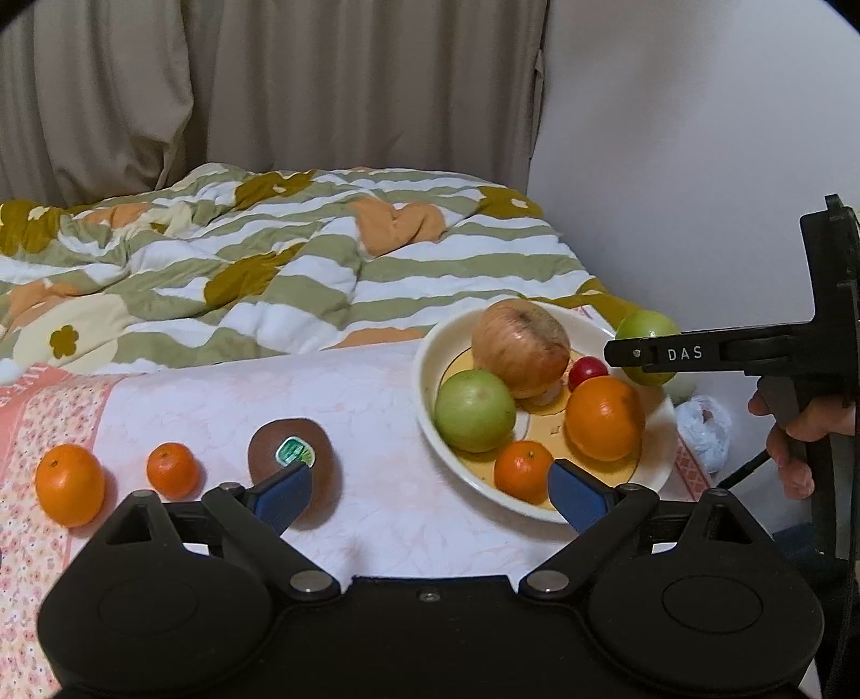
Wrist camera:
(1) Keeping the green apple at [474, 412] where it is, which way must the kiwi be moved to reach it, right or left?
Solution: right
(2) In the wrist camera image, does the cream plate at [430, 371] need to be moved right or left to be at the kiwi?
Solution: left
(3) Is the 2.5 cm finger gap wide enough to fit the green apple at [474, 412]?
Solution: no
